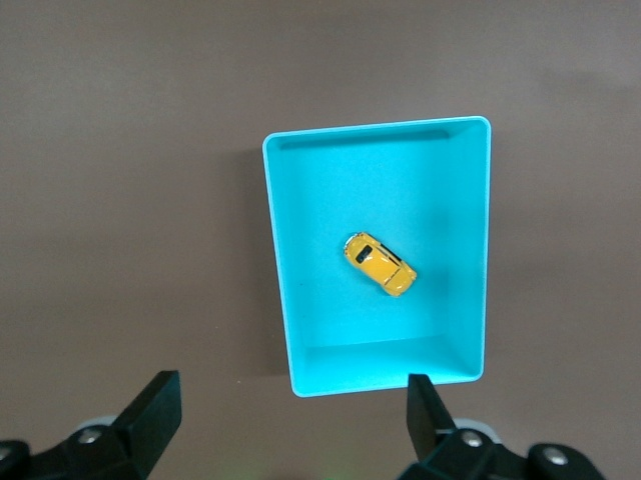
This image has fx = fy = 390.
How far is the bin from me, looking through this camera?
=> 43.4 cm
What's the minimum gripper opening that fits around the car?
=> 4.2 cm
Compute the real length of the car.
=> 10.6 cm
